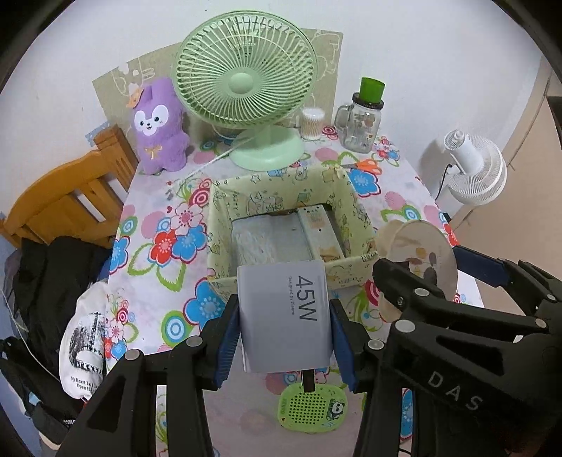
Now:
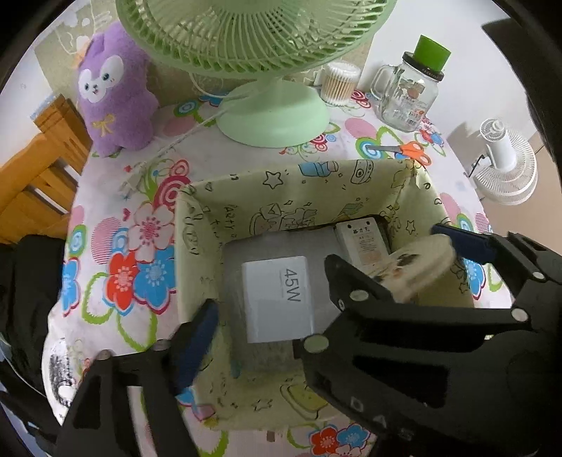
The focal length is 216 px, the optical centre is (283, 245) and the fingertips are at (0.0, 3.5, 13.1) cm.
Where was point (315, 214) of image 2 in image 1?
[282, 201]
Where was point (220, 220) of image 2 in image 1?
[230, 203]
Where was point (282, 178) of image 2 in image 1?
[259, 177]
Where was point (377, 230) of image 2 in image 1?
[323, 211]
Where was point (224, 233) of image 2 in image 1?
[232, 212]
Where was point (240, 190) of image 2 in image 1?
[240, 183]
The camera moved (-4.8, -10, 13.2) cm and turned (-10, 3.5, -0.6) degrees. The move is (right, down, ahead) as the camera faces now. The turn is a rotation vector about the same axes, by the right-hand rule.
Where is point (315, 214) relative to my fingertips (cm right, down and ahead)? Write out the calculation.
Same point in image 1: (282, 201)
Lens distortion: small
Without the rotation = (282, 201) rotated by (10, -3.5, 0.6) degrees = (269, 160)
Parallax in y = 160 - 214 = -54 px
Pixels from centre = 160 - 245 = -85 px
Depth = (focal length * move down - pixels from centre * move ahead) / parallax = (216 * (-10) - (-85) * 13.2) / (-54) = (-2160 - (-1122)) / (-54) = -1038 / (-54) = 19.2 cm
Right of the camera = (x - centre x) * depth / focal length = (315 - 283) * 19.2 / 216 = 2.8 cm
Down from the camera = (y - centre y) * depth / focal length = (214 - 245) * 19.2 / 216 = -2.8 cm
From the fingertips = (right, down, depth) - fingertips = (2.8, -2.8, 19.2) - (0.0, 3.5, 13.1) = (2.8, -6.3, 6.1) cm
Would closing now pinch that exact spot? no
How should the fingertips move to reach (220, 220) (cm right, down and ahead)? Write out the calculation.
Same point in image 1: (230, 203)
Lens distortion: small
Without the rotation = (230, 203) rotated by (10, -3.5, 0.6) degrees = (213, 160)
Parallax in y = 160 - 220 = -60 px
Pixels from centre = 160 - 245 = -85 px
Depth = (focal length * move down - pixels from centre * move ahead) / parallax = (216 * (-10) - (-85) * 13.2) / (-60) = (-2160 - (-1122)) / (-60) = -1038 / (-60) = 17.3 cm
Right of the camera ~ -5.2 cm
Down from the camera ~ -2.0 cm
From the fingertips = (right, down, depth) - fingertips = (-5.2, -2.0, 17.3) - (0.0, 3.5, 13.1) = (-5.2, -5.5, 4.2) cm
Would closing now pinch that exact spot? no
